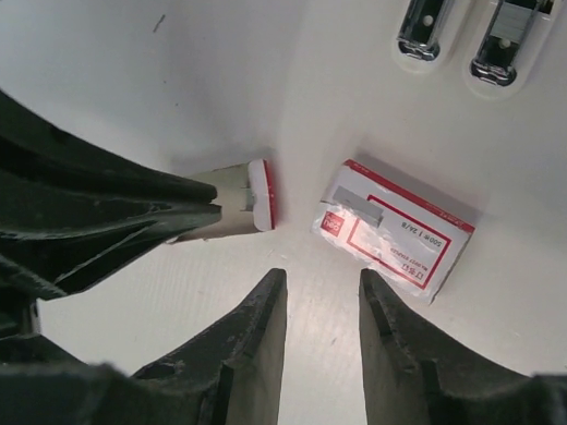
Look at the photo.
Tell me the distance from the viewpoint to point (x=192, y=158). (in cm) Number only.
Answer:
27.9
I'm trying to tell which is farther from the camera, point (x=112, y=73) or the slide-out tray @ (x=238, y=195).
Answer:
point (x=112, y=73)
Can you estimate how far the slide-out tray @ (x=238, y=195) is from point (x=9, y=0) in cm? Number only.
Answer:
23.3
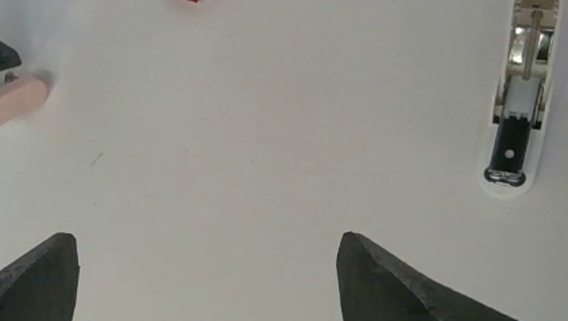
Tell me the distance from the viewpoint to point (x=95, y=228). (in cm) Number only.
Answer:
40.0
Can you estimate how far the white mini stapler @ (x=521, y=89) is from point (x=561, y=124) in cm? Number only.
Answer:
3.0
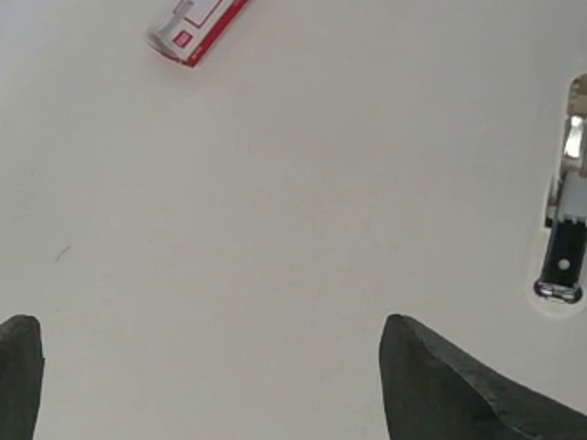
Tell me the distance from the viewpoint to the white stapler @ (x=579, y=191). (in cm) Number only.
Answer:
33.2
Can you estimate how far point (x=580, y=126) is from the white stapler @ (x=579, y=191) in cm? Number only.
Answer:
2.9
